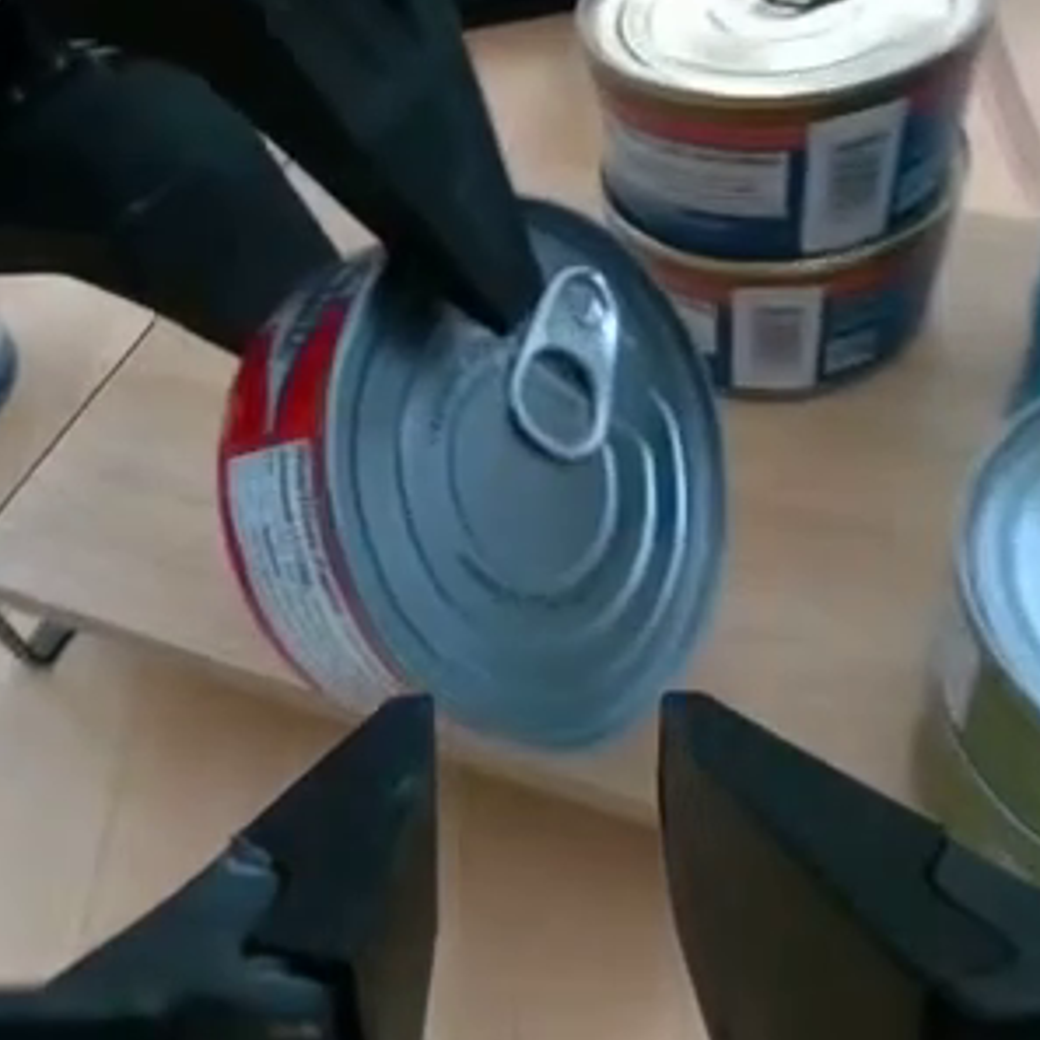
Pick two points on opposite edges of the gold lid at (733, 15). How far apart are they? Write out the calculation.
True size ≈ 8.2 cm
Edges: (579, 15), (989, 15)
Apparent size = 989 - 579 = 410 px
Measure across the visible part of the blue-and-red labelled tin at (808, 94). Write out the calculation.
True size ≈ 7.3 cm
Edges: (600, 94), (968, 94)
Apparent size = 968 - 600 = 368 px
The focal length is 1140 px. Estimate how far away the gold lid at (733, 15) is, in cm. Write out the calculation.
Depth = focal length · true size / apparent size = 1140 · 8.2 / 410 = 22.8 cm
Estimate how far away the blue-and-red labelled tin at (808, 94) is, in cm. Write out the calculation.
Depth = focal length · true size / apparent size = 1140 · 7.3 / 368 = 22.6 cm
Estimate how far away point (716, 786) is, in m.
0.09
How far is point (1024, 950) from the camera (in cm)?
6.1
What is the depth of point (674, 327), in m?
0.19
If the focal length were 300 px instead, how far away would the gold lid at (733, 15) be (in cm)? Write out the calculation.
Depth = focal length · true size / apparent size = 300 · 8.2 / 410 = 6.0 cm
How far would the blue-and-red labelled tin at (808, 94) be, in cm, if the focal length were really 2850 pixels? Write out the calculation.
Depth = focal length · true size / apparent size = 2850 · 7.3 / 368 = 56.5 cm
